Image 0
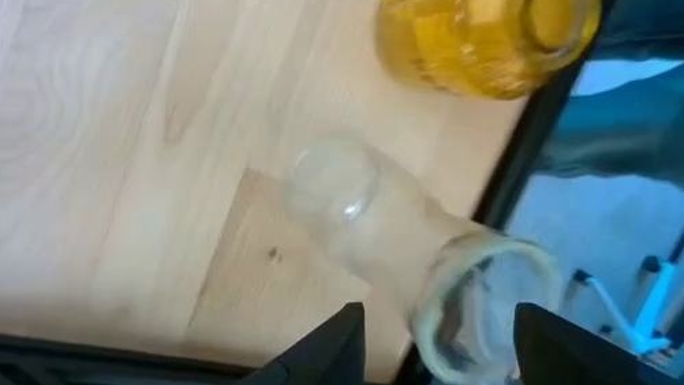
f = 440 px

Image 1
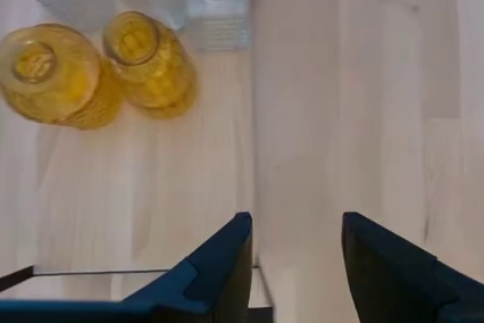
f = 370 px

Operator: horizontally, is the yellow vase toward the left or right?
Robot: left
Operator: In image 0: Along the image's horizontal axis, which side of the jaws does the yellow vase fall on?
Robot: right
